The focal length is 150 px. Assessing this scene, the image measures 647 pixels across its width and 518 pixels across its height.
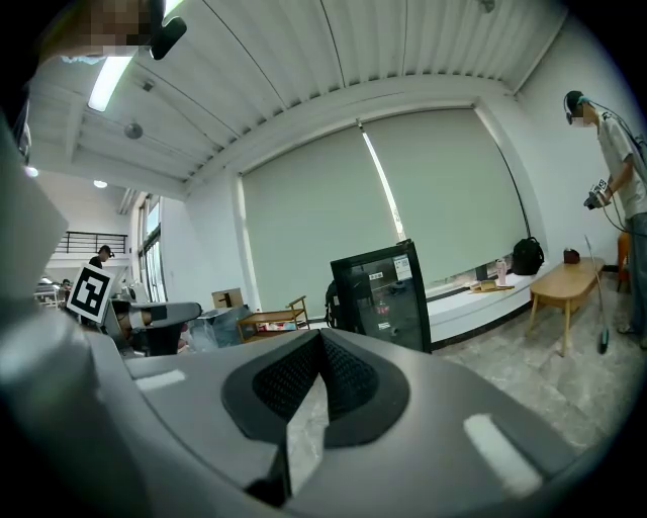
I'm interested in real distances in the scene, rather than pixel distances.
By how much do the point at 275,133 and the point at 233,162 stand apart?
70.3cm

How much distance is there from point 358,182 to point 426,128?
107.3 centimetres

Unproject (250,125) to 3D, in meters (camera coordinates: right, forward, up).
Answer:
(-0.865, 1.434, 1.573)

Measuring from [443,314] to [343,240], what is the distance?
46.08 inches

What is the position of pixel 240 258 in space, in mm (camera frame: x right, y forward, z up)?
(-931, 1635, -39)

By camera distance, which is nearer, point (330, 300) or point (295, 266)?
point (330, 300)

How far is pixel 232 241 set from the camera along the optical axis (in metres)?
1.664

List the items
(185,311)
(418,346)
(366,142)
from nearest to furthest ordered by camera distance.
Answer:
(185,311) → (418,346) → (366,142)

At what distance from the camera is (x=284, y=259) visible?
1695 mm

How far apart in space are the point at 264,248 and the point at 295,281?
1.826 feet

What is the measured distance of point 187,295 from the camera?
77.60 inches

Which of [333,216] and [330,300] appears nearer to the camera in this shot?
[330,300]

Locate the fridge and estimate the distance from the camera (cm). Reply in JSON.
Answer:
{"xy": [384, 293], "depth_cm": 62.8}

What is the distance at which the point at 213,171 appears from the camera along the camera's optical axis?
5.778 feet

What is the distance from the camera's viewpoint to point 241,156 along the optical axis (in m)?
1.650

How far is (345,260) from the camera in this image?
653 mm

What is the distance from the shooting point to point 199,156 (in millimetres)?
1547

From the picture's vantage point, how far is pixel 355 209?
149.4 cm
